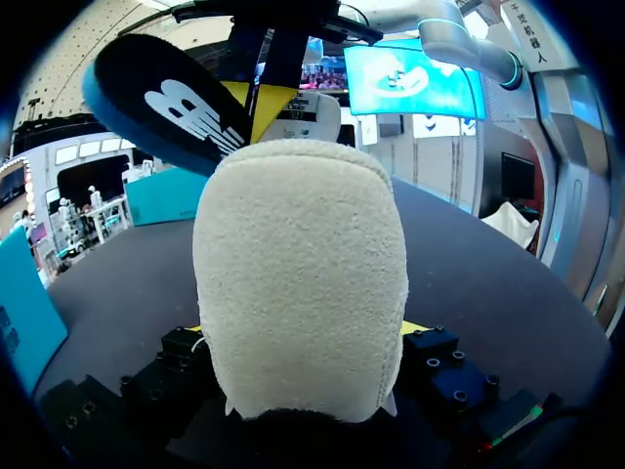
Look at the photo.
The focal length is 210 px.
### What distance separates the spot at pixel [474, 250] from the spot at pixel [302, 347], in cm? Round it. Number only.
30

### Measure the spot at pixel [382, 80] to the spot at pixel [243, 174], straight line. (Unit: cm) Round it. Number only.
168

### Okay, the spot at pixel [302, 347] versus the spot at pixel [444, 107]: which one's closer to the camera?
spot at pixel [302, 347]

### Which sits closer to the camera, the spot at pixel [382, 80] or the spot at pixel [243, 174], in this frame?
spot at pixel [243, 174]

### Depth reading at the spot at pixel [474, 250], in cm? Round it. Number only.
23

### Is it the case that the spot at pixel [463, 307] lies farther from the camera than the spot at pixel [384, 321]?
Yes

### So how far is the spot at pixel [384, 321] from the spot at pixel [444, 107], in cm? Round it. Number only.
158

